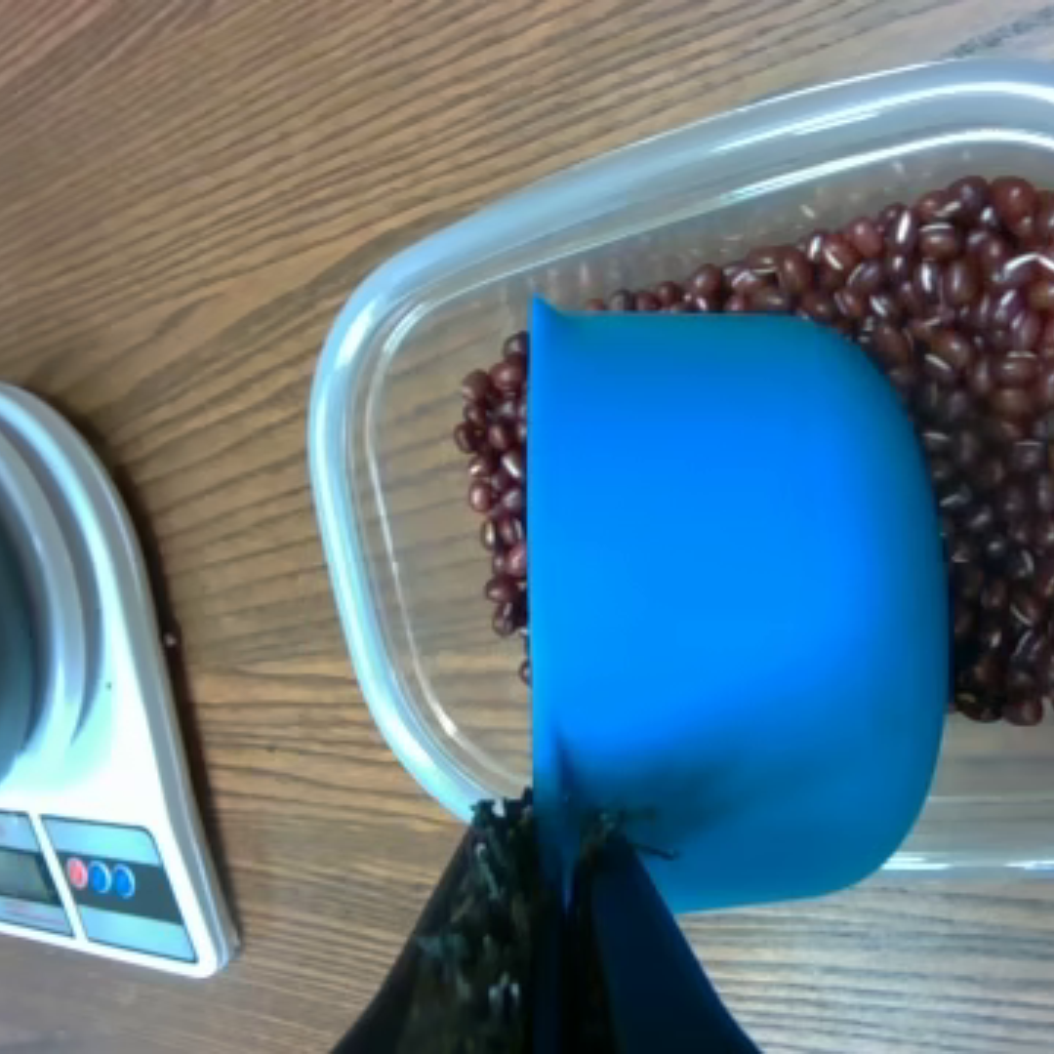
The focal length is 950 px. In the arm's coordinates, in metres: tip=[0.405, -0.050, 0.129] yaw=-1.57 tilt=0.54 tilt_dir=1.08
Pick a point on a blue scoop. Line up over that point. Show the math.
Blue scoop: at (739, 645)
Spot straight below the gripper: (624, 816)
Gap right in the picture ≈ 0.009 m
Gap up in the picture ≈ 0.018 m
Picture right, in the arm's axes = (cos(yaw), sin(yaw)) = (cos(-1.57), sin(-1.57)) = (0.001, -1.000)
Picture up, in the arm's axes = (-sin(yaw), cos(yaw)) = (1.000, 0.001)
Move = gap right × picture right + gap up × picture up = 0.009 × (0.001, -1.000) + 0.018 × (1.000, 0.001) = (0.018, -0.009) m
Target = tip + move = (0.405, -0.050) + (0.018, -0.009) = (0.423, -0.059) m
Distance to move = √(0.018² + (-0.009)²) = 0.02012 m
Lined up to begin with (within 0.02 m)? 0.02012 ≥ 0.02, so no
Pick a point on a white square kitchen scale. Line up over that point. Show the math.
White square kitchen scale: at (83, 847)
Spot straight below the gripper: (624, 816)
Gap right in the picture ≈ -0.269 m
Gap up in the picture ≈ -0.133 m
Picture right, in the arm's axes = (cos(yaw), sin(yaw)) = (cos(-1.57), sin(-1.57)) = (0.001, -1.000)
Picture up, in the arm's axes = (-sin(yaw), cos(yaw)) = (1.000, 0.001)
Move = gap right × picture right + gap up × picture up = -0.269 × (0.001, -1.000) + (-0.133) × (1.000, 0.001) = (-0.133, 0.269) m
Target = tip + move = (0.405, -0.050) + (-0.133, 0.269) = (0.272, 0.219) m
Distance to move = √((-0.133)² + 0.269²) = 0.300 m
Lined up to begin with (within 0.02 m)? 0.300 ≥ 0.02, so no
